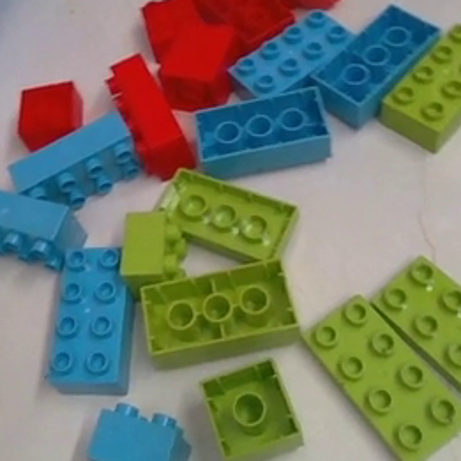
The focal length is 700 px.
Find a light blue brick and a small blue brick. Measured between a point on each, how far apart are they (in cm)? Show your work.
Light blue brick: pixel (39, 232), depth ≈ 32.8 cm
Small blue brick: pixel (136, 449), depth ≈ 26.1 cm
Offset in the image plane ≈ 8.6 cm
Depth offset = 32.8 − 26.1 = 6.7 cm
Straight-line distance = √(offset in the image plane² + depth offset²) = √(8.6² + 6.7²) = 10.9 cm
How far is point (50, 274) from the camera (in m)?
0.349
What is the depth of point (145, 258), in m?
0.307
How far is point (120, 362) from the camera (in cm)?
29.7
